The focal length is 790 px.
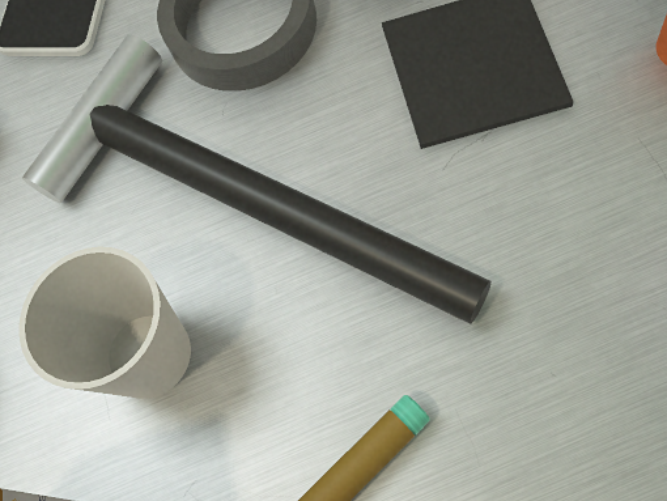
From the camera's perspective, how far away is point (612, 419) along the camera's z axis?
390mm

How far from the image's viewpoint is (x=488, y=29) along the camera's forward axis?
0.477 metres

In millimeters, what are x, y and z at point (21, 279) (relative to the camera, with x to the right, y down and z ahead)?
(-184, 17, 471)

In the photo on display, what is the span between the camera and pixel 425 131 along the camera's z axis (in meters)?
0.459

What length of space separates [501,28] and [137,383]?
0.293 m

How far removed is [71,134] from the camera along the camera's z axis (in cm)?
47.2

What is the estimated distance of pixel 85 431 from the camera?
43.0 centimetres

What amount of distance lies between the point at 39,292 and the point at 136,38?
18.6 cm

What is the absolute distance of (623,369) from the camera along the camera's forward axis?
39.8cm

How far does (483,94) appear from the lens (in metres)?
0.461

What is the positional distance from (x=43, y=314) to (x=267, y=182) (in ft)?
0.446

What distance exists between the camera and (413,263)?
409 millimetres

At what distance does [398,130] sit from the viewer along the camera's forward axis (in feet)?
1.535

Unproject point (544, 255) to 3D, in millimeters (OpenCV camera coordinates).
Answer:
(114, 3, 426)

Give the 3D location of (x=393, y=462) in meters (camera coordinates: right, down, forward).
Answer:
(0.030, 0.106, 0.399)
